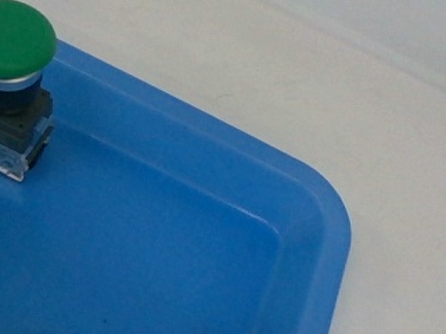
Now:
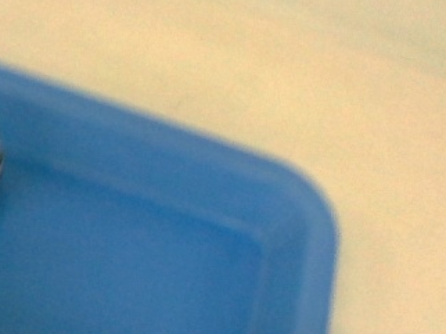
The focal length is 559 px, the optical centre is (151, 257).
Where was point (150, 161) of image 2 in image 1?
[186, 148]
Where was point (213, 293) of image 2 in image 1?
[228, 278]
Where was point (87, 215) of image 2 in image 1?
[122, 190]
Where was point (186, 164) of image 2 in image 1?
[219, 156]
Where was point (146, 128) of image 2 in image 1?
[187, 117]
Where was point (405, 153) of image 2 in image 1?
[424, 172]
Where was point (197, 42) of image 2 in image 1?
[243, 39]
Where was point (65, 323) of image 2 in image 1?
[91, 286]
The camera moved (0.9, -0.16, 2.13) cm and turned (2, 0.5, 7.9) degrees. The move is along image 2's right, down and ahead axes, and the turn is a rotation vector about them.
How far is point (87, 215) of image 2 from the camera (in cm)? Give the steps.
In image 1: (122, 190)
Lens distortion: small
Corrected for the turn = (122, 190) rotated by (-2, -0.5, -7.9) degrees = (110, 215)
Disparity in x = 110 - 87 = 23 px
Pixels from centre = 110 - 151 = -41 px
Depth = (focal length · move right - pixels from centre · move ahead) / disparity = (559 · 0.9 - (-41) · 2.13) / 23 = (503.1 - (-87.33)) / 23 = 590.43 / 23 = 25.7 cm
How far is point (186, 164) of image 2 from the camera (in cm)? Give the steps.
In image 1: (219, 156)
Lens distortion: small
Corrected for the turn = (219, 156) rotated by (-2, -0.5, -7.9) degrees = (201, 168)
Disparity in x = 201 - 186 = 15 px
Pixels from centre = 201 - 151 = 50 px
Depth = (focal length · move right - pixels from centre · move ahead) / disparity = (559 · 0.9 - 50 · 2.13) / 15 = (503.1 - 106.5) / 15 = 396.6 / 15 = 26.4 cm
